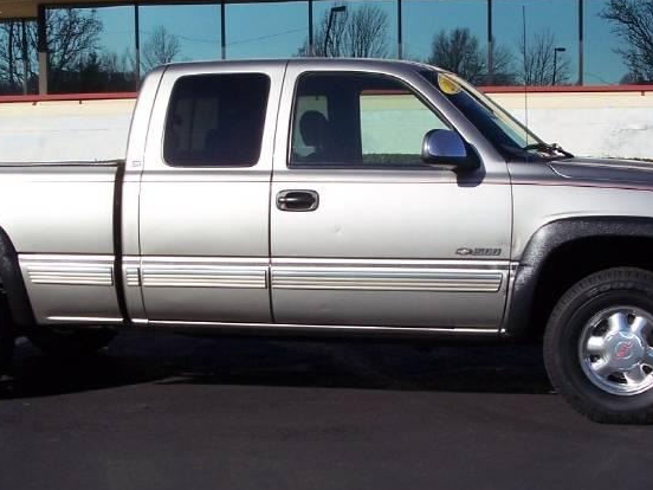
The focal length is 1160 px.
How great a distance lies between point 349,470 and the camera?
18.9ft

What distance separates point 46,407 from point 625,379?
347 centimetres

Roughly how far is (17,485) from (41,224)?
6.26ft

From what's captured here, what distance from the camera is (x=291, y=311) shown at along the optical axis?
267 inches

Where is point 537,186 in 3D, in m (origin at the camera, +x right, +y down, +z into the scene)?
(1.18, -0.33, 6.53)

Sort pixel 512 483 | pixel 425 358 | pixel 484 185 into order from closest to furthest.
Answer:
1. pixel 512 483
2. pixel 484 185
3. pixel 425 358

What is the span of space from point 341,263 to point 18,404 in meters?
2.28

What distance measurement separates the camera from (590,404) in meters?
6.56

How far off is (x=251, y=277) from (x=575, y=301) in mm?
1849

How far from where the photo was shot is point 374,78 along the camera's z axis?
695 cm

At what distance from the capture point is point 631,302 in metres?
6.54

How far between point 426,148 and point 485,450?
5.46 ft

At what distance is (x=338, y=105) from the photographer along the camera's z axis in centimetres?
694

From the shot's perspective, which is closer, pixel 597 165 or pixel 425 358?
pixel 597 165

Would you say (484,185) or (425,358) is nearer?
(484,185)

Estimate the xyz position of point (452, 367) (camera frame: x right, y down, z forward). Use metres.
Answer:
(0.89, 0.87, 8.25)

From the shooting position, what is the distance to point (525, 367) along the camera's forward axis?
27.0 ft

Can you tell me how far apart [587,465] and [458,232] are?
149cm

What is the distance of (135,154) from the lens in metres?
6.94

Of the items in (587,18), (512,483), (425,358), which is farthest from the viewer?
(587,18)

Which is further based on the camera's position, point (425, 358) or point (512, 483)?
point (425, 358)

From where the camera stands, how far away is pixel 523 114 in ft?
70.0

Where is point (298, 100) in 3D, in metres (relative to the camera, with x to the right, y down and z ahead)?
(-0.17, -0.86, 6.92)
